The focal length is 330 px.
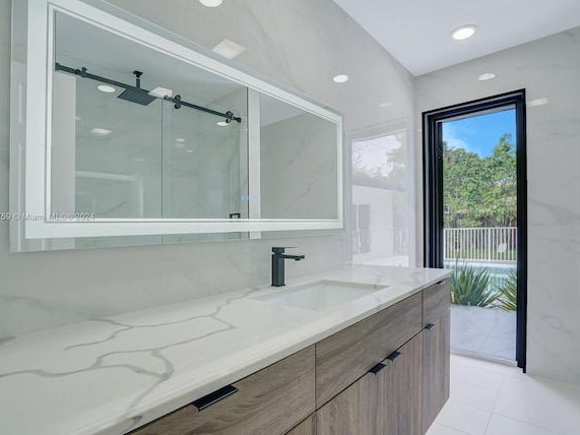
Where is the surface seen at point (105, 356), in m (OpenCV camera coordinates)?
(-0.38, 0.29, 0.68)

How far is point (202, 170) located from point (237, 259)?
0.40 metres

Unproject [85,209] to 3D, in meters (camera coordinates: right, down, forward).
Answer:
(-0.58, -0.02, 0.93)

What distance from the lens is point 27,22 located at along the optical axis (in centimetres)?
83

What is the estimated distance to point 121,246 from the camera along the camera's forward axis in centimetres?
100

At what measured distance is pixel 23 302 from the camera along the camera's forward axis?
0.82 m

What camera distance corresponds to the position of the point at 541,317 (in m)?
2.46

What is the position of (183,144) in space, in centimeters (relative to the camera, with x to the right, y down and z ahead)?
(-38, -26, 118)

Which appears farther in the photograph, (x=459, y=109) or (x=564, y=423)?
(x=459, y=109)

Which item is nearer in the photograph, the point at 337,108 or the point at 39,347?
the point at 39,347

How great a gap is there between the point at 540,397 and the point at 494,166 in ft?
5.59

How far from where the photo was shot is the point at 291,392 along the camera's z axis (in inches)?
30.3

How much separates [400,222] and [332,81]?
131 cm

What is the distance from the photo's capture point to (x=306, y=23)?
1.80 m

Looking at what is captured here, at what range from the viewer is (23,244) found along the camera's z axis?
0.81 metres

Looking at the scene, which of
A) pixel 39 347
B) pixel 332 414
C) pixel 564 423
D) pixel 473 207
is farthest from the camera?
pixel 473 207

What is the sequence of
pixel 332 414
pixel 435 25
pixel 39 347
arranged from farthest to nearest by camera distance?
pixel 435 25 > pixel 332 414 > pixel 39 347

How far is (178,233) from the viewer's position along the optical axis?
3.77 ft

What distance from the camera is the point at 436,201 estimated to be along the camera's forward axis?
305 centimetres

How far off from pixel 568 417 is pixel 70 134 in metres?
2.86

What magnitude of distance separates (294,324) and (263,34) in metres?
1.30

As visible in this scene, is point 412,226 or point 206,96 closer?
point 206,96

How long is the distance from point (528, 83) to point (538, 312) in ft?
5.67
